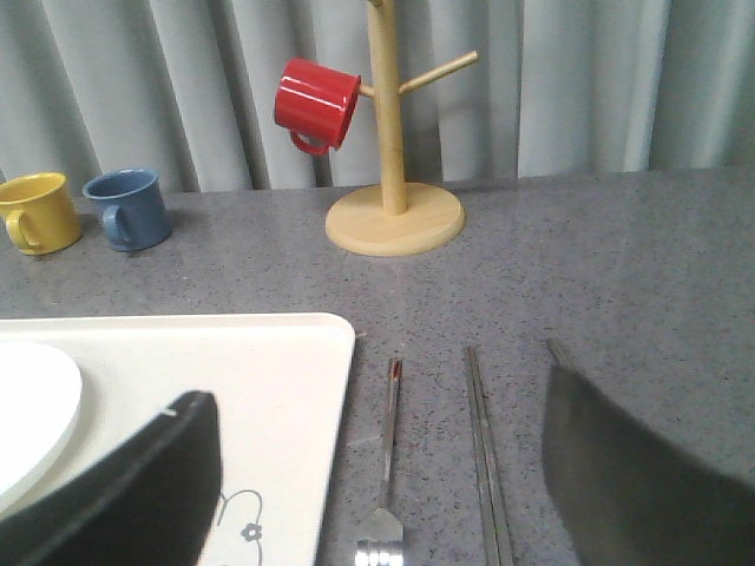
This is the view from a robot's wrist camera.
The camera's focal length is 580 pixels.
Operator: Say the depth of the fork located at <386, 473>. (Unit: cm) A rough figure will do.
Robot: 35 centimeters
